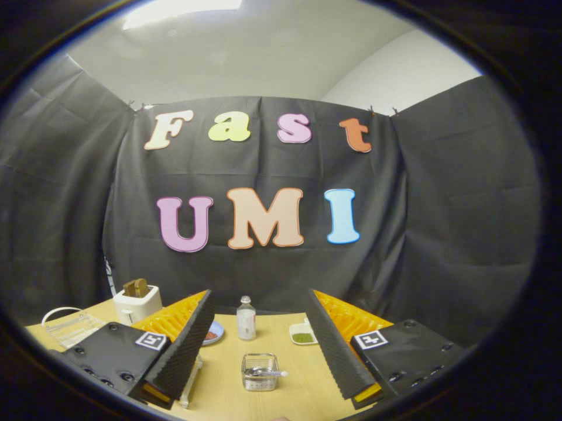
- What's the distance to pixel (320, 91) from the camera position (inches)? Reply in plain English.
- The range from the camera to pixel (320, 91) is 89.3 in.
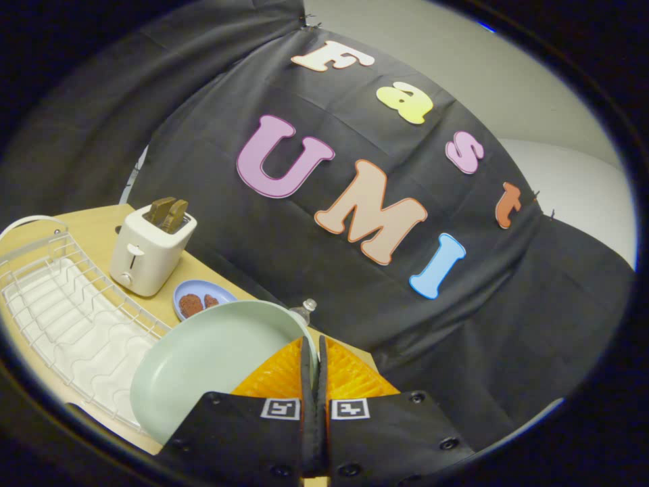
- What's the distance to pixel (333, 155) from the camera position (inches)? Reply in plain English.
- The range from the camera to pixel (333, 155) is 29.2 in.
